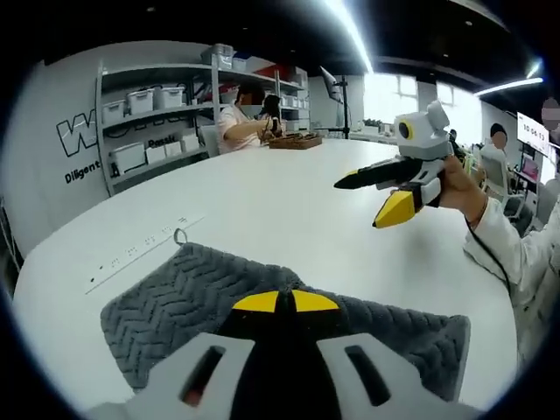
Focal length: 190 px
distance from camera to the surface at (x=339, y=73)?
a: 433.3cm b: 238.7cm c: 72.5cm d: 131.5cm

a

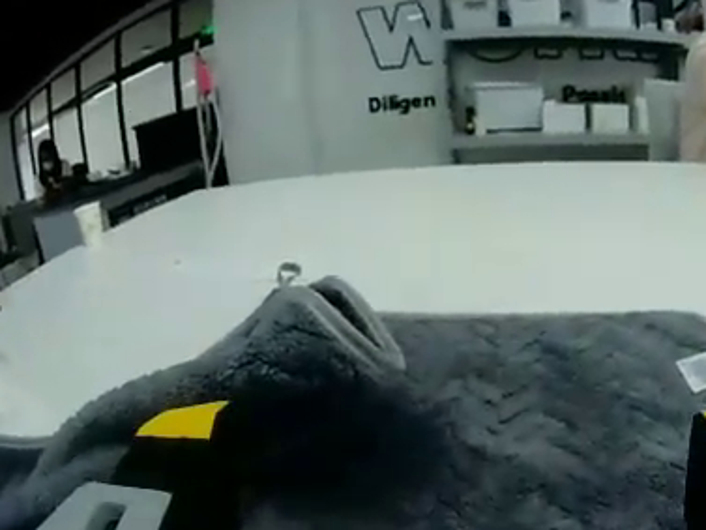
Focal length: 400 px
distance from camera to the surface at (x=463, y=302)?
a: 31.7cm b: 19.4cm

a

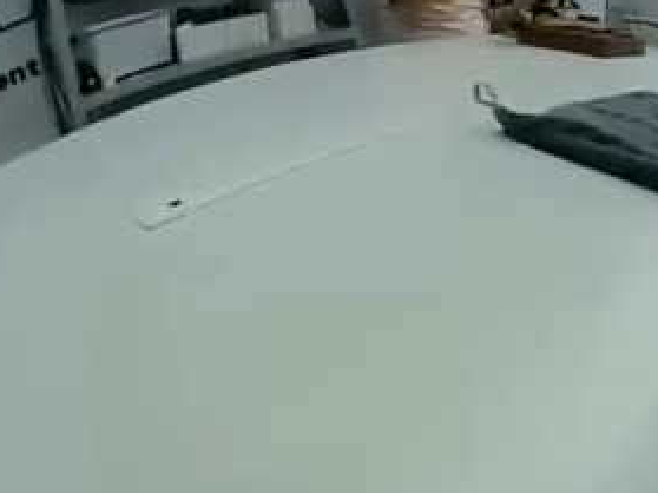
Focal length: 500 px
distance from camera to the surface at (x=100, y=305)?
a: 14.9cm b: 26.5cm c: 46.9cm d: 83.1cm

b

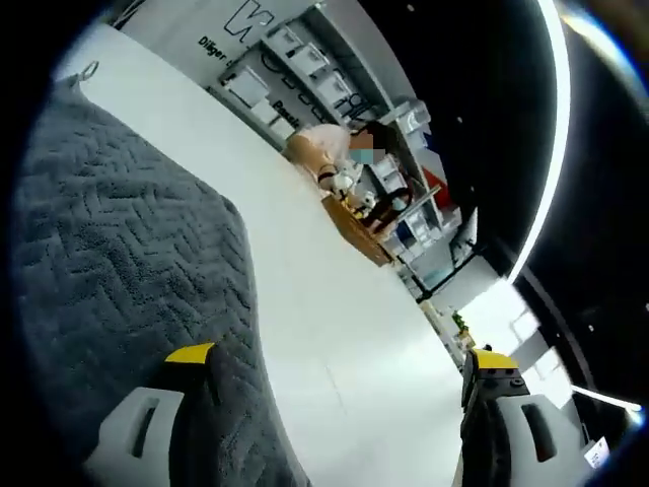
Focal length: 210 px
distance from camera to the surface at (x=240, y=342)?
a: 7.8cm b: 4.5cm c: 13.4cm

c

